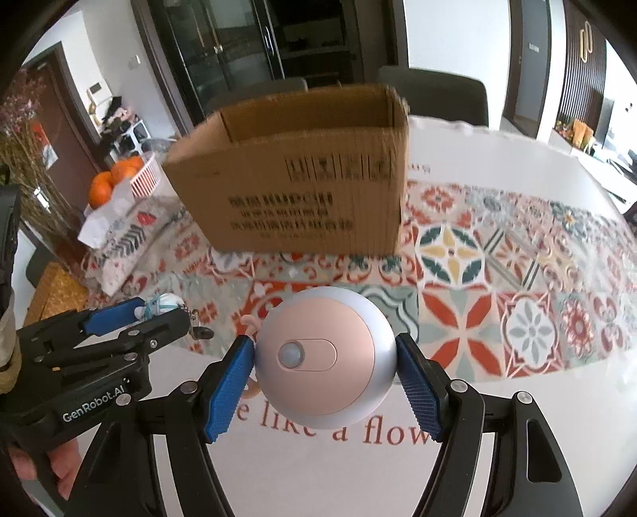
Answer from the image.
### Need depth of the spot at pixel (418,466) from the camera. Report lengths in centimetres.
15 centimetres.

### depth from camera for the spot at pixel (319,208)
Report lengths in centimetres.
Its depth is about 22 centimetres.

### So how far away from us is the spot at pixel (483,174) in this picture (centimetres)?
Estimated at 34 centimetres.

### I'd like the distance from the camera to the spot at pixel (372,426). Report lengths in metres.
It's about 0.18 metres away.

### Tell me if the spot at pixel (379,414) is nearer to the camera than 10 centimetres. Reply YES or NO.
NO

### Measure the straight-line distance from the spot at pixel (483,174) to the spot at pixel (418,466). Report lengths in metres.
0.44 metres

